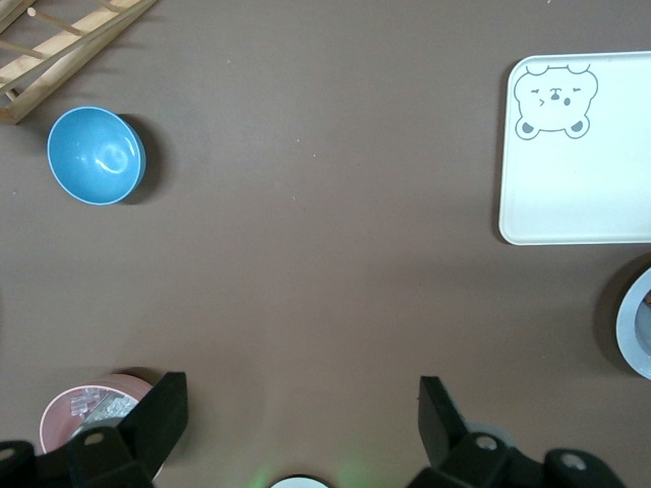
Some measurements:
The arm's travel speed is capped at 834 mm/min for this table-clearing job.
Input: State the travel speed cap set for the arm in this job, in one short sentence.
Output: The arm's travel speed is capped at 834 mm/min.
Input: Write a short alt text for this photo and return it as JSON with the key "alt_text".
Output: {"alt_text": "Overhead view of a grey-brown tabletop with dishes, a tray and part of a wooden rack around the edges, and black gripper parts at the bottom."}
Input: In three-dimensional space, how far apart are point (197, 260) and the pink bowl near (91, 408) (cm)? Tell me briefly.
Output: They're about 30.9 centimeters apart.
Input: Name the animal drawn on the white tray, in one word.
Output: Bear
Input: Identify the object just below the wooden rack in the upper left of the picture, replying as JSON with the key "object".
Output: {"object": "blue bowl"}
Input: What's the camera depth reading for point (362, 105) (cm)? Tell me briefly.
Output: I'd estimate 57.1 centimeters.
